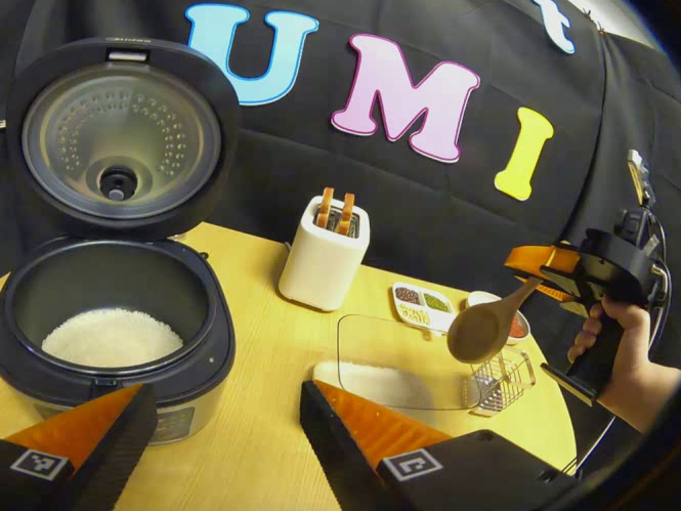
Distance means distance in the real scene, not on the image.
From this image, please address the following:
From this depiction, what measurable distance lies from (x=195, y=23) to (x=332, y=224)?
2.191 ft

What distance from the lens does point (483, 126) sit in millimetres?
796

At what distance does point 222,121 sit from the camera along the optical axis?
0.26 metres

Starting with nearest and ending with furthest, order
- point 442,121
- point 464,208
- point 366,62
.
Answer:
point 366,62 → point 442,121 → point 464,208

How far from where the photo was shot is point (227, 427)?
1.022ft

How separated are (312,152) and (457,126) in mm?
410

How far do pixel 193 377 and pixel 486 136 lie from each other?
0.93 m

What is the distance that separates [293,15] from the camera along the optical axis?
602mm

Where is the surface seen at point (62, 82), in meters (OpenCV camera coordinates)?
(-0.206, -0.162, 0.154)

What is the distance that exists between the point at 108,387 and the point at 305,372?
301 mm

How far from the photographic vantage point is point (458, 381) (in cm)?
50.7

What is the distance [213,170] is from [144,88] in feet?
0.40

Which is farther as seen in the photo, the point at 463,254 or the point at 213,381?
the point at 463,254

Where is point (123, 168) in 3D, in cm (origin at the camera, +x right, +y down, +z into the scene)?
(-21.5, -10.2, 26.6)

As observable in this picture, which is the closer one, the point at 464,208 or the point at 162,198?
the point at 162,198

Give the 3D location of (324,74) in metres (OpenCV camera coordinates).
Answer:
(-0.004, -0.490, 0.684)

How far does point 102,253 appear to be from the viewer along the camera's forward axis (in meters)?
0.29

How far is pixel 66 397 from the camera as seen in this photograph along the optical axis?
14.4 cm

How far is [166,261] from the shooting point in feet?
1.06

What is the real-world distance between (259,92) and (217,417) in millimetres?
752

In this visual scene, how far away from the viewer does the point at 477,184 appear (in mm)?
865

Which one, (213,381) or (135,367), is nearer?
(135,367)

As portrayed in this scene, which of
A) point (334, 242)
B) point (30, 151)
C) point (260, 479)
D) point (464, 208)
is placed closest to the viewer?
point (30, 151)
